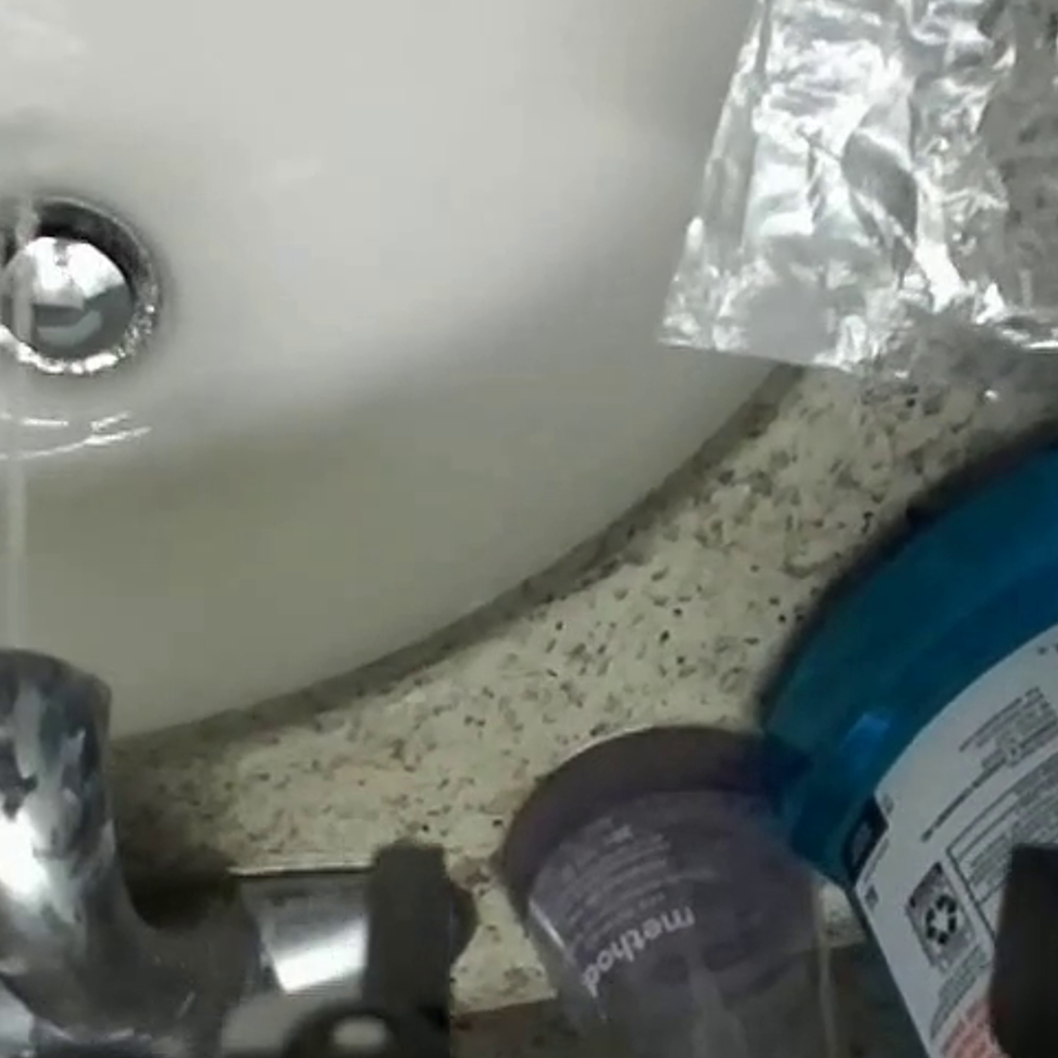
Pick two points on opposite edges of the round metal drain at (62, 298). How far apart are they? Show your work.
Physical span ≈ 4.6 cm
Edge pixels: (62, 196), (62, 374)
Span in the image = 374 - 196 = 178 px
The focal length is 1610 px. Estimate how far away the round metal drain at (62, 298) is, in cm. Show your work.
Depth = focal length * physical span / span in the image = 1610 * 4.6 / 178 = 41.6 cm
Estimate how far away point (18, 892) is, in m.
0.298
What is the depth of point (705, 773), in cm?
38.3
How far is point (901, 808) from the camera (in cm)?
32.6
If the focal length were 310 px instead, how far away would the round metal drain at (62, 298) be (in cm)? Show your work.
Depth = focal length * physical span / span in the image = 310 * 4.6 / 178 = 8.0 cm
